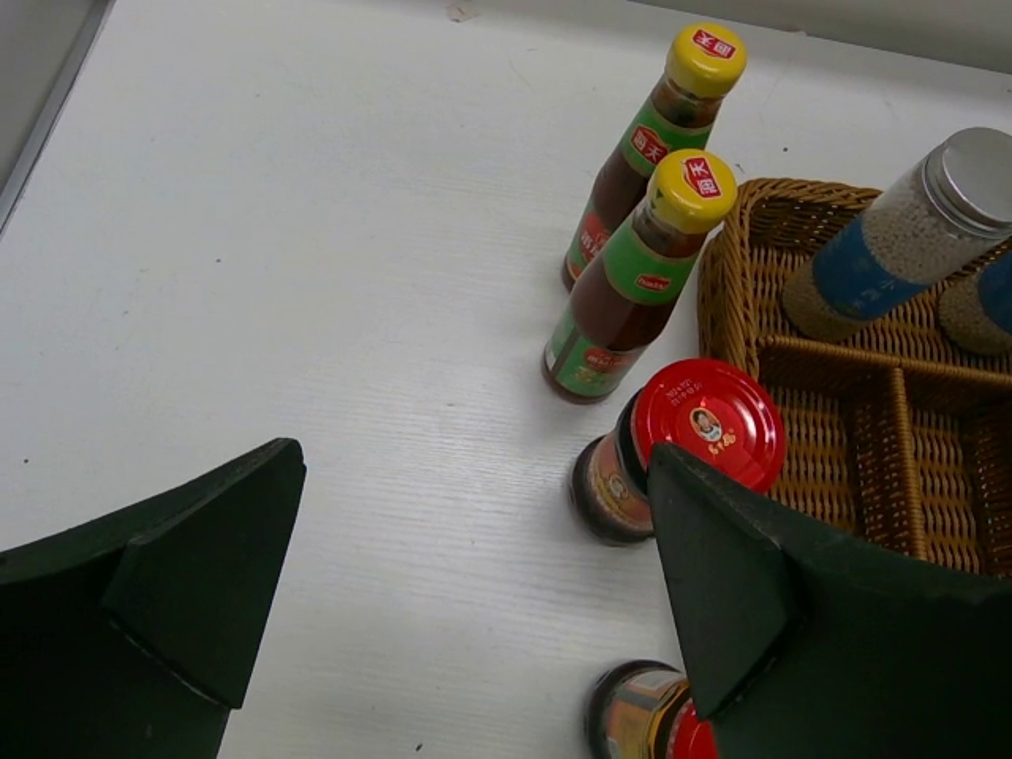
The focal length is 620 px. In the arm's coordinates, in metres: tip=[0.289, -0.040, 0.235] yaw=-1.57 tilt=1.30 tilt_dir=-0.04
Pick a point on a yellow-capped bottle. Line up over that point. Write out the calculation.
Yellow-capped bottle: pixel (623, 299)
Where the gripper would land: (427, 570)
Error right in the picture ≈ 0.080 m
Error up in the picture ≈ 0.110 m
Picture right, in the arm's axes = (cos(yaw), sin(yaw)) = (cos(-1.57), sin(-1.57)) = (0.001, -1.000)
Picture up, in the arm's axes = (-sin(yaw), cos(yaw)) = (1.000, 0.001)
Move = error right × picture right + error up × picture up = 0.080 × (0.001, -1.000) + 0.110 × (1.000, 0.001) = (0.110, -0.080) m
Goal = tip + move = (0.289, -0.040) + (0.110, -0.080) = (0.399, -0.120) m
Length of the move = √(0.110² + (-0.080)²) = 0.136 m
Lined up before moving (within 0.02 m)? 0.136 ≥ 0.02, so no
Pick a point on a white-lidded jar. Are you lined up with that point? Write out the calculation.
White-lidded jar: pixel (943, 214)
Where the gripper would land: (427, 570)
Error right in the picture ≈ 0.240 m
Error up in the picture ≈ 0.158 m
Picture right, in the arm's axes = (cos(yaw), sin(yaw)) = (cos(-1.57), sin(-1.57)) = (0.001, -1.000)
Picture up, in the arm's axes = (-sin(yaw), cos(yaw)) = (1.000, 0.001)
Move = error right × picture right + error up × picture up = 0.240 × (0.001, -1.000) + 0.158 × (1.000, 0.001) = (0.158, -0.240) m
Goal = tip + move = (0.289, -0.040) + (0.158, -0.240) = (0.447, -0.280) m
Length of the move = √(0.158² + (-0.240)²) = 0.287 m
Lined up (within 0.02 m)? 0.287 ≥ 0.02, so no
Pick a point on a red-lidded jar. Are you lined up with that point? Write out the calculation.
Red-lidded jar: pixel (701, 404)
Where the gripper would land: (427, 570)
Error right in the picture ≈ 0.106 m
Error up in the picture ≈ 0.054 m
Picture right, in the arm's axes = (cos(yaw), sin(yaw)) = (cos(-1.57), sin(-1.57)) = (0.001, -1.000)
Picture up, in the arm's axes = (-sin(yaw), cos(yaw)) = (1.000, 0.001)
Move = error right × picture right + error up × picture up = 0.106 × (0.001, -1.000) + 0.054 × (1.000, 0.001) = (0.054, -0.106) m
Goal = tip + move = (0.289, -0.040) + (0.054, -0.106) = (0.343, -0.146) m
Length of the move = √(0.054² + (-0.106)²) = 0.119 m
Lined up (within 0.02 m)? 0.119 ≥ 0.02, so no
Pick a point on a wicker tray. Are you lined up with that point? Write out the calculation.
Wicker tray: pixel (897, 418)
Where the gripper would land: (427, 570)
Error right in the picture ≈ 0.268 m
Error up in the picture ≈ 0.084 m
Picture right, in the arm's axes = (cos(yaw), sin(yaw)) = (cos(-1.57), sin(-1.57)) = (0.001, -1.000)
Picture up, in the arm's axes = (-sin(yaw), cos(yaw)) = (1.000, 0.001)
Move = error right × picture right + error up × picture up = 0.268 × (0.001, -1.000) + 0.084 × (1.000, 0.001) = (0.084, -0.268) m
Goal = tip + move = (0.289, -0.040) + (0.084, -0.268) = (0.373, -0.308) m
Length of the move = √(0.084² + (-0.268)²) = 0.281 m
Lined up (within 0.02 m)? 0.281 ≥ 0.02, so no
